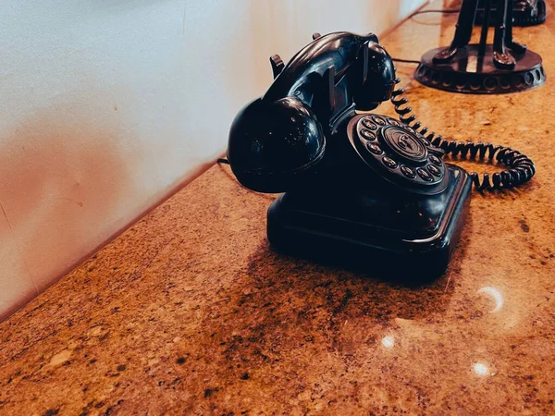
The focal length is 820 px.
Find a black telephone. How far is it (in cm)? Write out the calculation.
Pixel: (358, 163)
Endpoints: (258, 99), (458, 232)
Span in pixels = √((458 − 258)² + (232 − 99)²) = 240 px
Real span ≈ 20.9 cm
Depth = focal length × real span / span in pixels = 820 × 20.9 / 240 = 71.4 cm
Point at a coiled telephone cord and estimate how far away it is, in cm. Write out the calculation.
Pixel: (473, 152)
Endpoints: (391, 102), (526, 181)
Span in pixels = √((526 − 391)² + (181 − 102)²) = 156 px
Real span ≈ 16.9 cm
Depth = focal length × real span / span in pixels = 820 × 16.9 / 156 = 88.8 cm
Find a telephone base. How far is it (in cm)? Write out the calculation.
Pixel: (373, 228)
Endpoints: (267, 228), (462, 228)
Span in pixels = 462 − 267 = 195 px
Real span ≈ 16.8 cm
Depth = focal length × real span / span in pixels = 820 × 16.8 / 195 = 70.6 cm
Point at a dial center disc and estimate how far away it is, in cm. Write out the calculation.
Pixel: (404, 143)
Endpoints: (382, 128), (425, 157)
Span in pixels = √((425 − 382)² + (157 − 128)²) = 52 px
Real span ≈ 4.7 cm
Depth = focal length × real span / span in pixels = 820 × 4.7 / 52 = 74.1 cm
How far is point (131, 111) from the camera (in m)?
0.812
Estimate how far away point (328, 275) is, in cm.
73.0
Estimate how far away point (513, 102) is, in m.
1.053
